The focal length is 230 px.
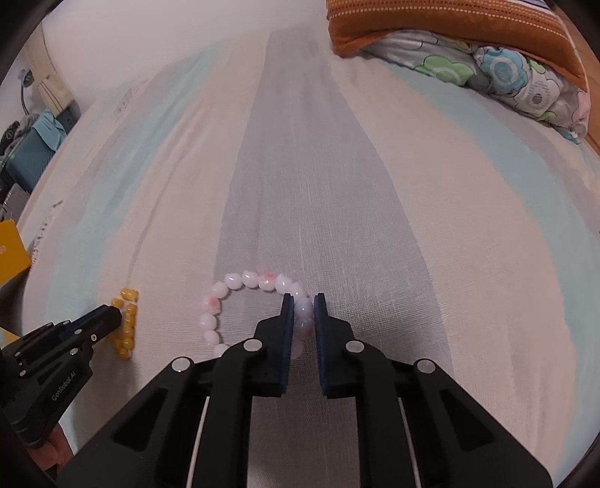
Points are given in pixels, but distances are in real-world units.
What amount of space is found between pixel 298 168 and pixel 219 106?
0.765ft

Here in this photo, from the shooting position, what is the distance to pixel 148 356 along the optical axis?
115mm

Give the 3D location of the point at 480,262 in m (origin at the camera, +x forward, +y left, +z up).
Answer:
(0.124, -0.118, -0.011)

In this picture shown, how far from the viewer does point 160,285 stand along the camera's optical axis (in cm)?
14.3

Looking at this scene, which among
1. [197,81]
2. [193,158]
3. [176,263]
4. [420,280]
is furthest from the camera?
[197,81]

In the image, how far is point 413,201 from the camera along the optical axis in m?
0.16

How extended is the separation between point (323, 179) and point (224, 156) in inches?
4.43

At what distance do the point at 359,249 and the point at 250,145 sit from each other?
0.16 m

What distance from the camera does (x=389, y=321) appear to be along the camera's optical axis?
0.380ft

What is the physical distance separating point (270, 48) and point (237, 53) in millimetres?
103

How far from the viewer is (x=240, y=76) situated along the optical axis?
372mm

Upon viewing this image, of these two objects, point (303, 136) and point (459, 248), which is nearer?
point (459, 248)

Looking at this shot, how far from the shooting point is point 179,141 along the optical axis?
0.26 meters

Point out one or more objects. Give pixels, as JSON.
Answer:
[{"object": "yellow card", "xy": [11, 247]}, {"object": "pink-and-white bead bracelet", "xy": [240, 296]}]

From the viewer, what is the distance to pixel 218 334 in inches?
4.74

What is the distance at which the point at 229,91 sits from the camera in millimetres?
334

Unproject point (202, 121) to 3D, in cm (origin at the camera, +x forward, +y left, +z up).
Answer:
(28.0, 15.2, 18.1)

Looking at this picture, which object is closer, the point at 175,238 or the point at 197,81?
the point at 175,238
